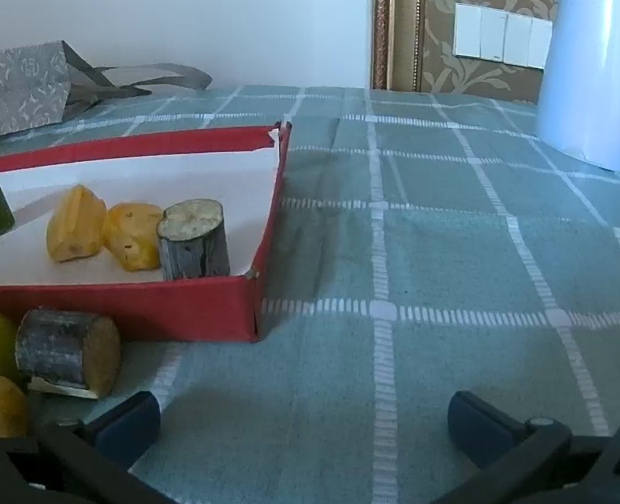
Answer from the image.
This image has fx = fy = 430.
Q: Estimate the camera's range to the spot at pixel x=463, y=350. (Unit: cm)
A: Approx. 18.0 cm
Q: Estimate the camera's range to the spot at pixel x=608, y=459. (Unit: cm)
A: Approx. 6.1 cm
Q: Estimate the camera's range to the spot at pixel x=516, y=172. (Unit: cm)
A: Approx. 35.9 cm
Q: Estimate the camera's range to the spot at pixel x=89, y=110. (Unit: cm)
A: Approx. 56.8 cm
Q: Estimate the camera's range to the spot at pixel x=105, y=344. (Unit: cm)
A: Approx. 15.7 cm
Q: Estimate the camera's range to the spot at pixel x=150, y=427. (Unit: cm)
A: Approx. 12.2 cm
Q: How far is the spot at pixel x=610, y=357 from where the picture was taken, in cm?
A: Approx. 17.0 cm
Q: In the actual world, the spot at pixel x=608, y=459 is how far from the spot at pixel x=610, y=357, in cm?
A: Approx. 14.1 cm
